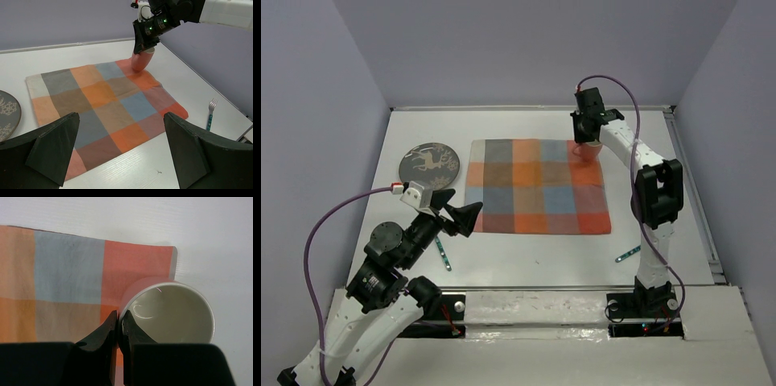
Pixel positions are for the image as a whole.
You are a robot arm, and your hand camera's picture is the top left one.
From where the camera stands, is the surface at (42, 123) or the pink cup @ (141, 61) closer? the surface at (42, 123)
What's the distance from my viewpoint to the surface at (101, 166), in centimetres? 39.6 cm
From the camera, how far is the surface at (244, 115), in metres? 0.687 m
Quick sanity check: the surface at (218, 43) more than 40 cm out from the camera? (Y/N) Y
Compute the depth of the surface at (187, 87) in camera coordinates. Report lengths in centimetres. 71.3 cm
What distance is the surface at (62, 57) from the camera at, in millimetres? 630 mm
